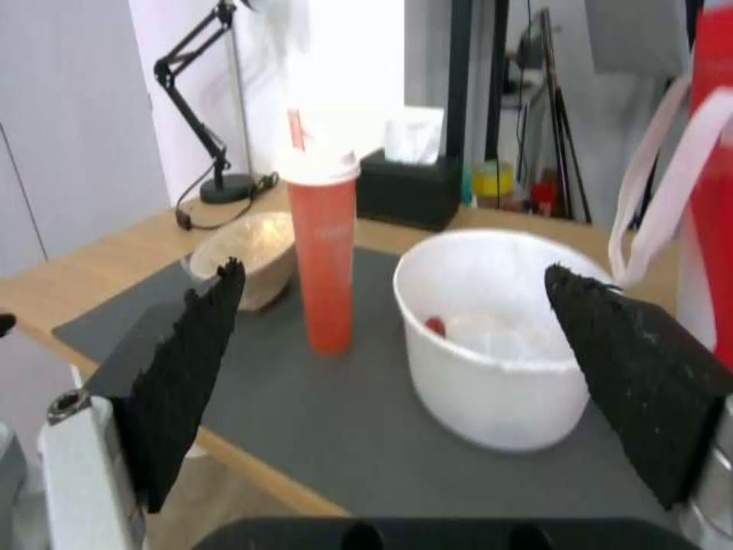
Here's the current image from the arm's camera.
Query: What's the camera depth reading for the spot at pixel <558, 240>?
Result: 71.5 cm
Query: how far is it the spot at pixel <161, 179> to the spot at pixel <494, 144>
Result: 125.1 cm
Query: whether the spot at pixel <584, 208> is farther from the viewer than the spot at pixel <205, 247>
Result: yes
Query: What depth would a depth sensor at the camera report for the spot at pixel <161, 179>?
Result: 131.9 cm
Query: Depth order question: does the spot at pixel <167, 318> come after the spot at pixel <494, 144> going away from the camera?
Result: no
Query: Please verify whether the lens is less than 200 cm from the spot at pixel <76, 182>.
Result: yes
